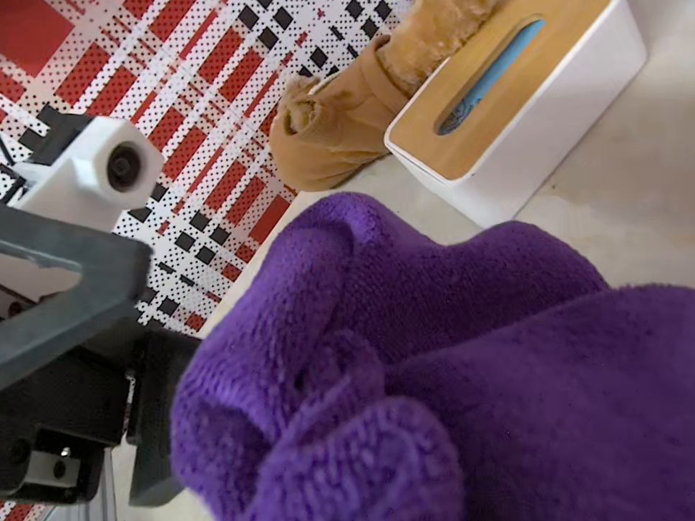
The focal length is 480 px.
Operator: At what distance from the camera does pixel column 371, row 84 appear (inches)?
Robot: 17.4 inches.
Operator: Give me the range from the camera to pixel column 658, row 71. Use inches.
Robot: 14.3 inches.
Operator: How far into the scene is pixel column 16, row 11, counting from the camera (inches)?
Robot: 17.8 inches.
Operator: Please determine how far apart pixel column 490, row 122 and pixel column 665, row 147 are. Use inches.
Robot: 4.4 inches.
